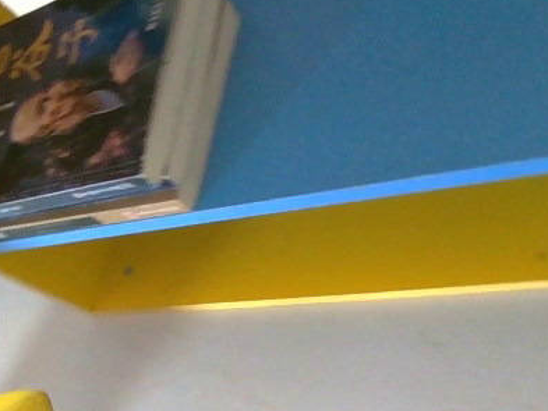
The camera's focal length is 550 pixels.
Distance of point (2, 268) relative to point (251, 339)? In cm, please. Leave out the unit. 19.5
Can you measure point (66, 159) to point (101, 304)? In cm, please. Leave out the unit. 22.3
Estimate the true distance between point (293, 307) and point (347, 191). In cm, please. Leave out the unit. 17.0
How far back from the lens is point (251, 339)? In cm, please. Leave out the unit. 40.3
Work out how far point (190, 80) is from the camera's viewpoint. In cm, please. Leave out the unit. 30.4
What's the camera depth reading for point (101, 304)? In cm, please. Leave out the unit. 48.8
